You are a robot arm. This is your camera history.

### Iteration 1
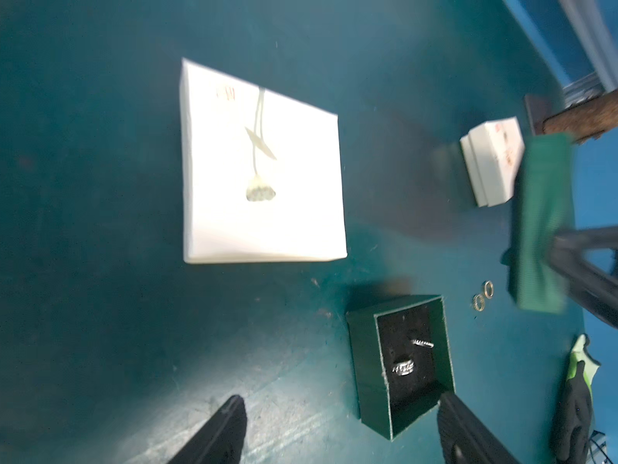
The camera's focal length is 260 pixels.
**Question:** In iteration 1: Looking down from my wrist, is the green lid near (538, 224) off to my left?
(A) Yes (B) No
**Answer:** B


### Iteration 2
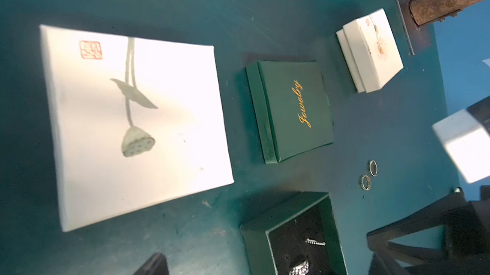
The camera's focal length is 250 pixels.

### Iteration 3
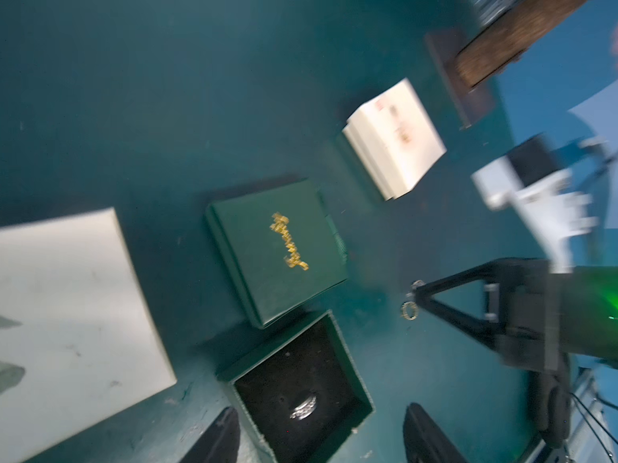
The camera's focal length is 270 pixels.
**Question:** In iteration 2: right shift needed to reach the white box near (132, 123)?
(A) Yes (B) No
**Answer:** B

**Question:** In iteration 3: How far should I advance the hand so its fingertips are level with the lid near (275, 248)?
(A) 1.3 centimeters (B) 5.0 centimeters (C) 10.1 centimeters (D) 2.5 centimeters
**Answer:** C

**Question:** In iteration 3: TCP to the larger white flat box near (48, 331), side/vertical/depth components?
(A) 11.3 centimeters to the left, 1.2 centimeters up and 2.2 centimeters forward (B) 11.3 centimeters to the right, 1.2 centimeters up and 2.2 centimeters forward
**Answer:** A

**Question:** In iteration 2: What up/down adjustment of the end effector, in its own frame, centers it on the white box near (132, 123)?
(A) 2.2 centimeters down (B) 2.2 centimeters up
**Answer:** B

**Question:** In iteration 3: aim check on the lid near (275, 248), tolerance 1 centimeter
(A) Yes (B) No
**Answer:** B

